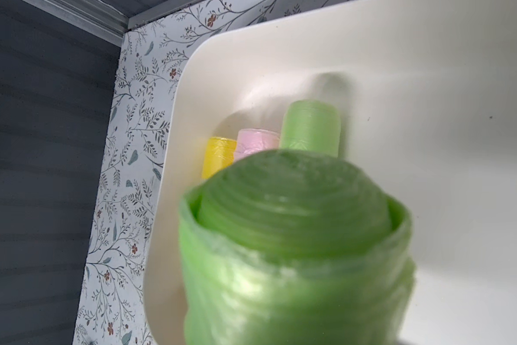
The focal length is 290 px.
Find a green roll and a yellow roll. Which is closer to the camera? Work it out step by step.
Green roll: at (312, 118), depth ~ 21.3 cm
Yellow roll: at (220, 145), depth ~ 27.4 cm
Comparison: 21.3 < 27.4
Closer: green roll
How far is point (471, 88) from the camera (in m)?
0.193
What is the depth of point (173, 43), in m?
0.423
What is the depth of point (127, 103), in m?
0.488
